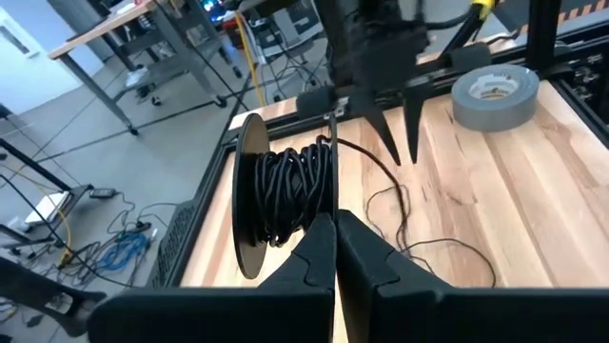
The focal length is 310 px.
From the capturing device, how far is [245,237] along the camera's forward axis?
0.13m

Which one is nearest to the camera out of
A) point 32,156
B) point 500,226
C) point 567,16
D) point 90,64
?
point 500,226

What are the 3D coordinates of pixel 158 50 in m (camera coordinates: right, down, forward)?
(-1.660, -1.387, 3.419)

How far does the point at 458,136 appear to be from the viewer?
56.8cm

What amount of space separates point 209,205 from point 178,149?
2190 mm

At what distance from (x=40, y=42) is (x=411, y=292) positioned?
20.988 feet

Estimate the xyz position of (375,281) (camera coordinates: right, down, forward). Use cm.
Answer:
(1.4, 2.2, 6.2)

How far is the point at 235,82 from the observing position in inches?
126.69

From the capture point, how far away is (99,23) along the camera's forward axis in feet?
8.48

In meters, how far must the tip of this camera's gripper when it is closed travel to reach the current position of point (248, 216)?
0.04

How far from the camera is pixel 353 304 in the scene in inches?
3.02

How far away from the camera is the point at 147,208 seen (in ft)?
7.37

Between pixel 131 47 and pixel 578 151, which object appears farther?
pixel 131 47

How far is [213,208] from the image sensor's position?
70.8 centimetres

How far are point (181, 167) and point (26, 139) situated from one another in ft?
11.32

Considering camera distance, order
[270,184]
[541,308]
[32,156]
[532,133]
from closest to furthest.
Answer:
[541,308] < [270,184] < [532,133] < [32,156]

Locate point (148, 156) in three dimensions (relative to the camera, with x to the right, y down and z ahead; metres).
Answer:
(-1.448, -0.161, 2.810)

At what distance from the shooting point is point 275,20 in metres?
1.86

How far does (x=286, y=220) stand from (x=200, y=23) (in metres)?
3.56

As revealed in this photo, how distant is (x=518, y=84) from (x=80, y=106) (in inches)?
217.76

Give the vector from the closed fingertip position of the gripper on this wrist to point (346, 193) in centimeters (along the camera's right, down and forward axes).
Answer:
(6.5, 1.8, 47.1)

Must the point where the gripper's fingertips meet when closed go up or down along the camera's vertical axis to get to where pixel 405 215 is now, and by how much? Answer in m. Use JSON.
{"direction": "down", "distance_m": 0.048}

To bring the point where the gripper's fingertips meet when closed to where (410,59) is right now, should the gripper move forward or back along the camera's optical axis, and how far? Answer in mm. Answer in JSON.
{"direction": "forward", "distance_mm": 135}

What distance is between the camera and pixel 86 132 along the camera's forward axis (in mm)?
3793

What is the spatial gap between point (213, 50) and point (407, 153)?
2.96 meters

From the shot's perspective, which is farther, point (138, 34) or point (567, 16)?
point (138, 34)

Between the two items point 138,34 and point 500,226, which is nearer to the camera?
point 500,226
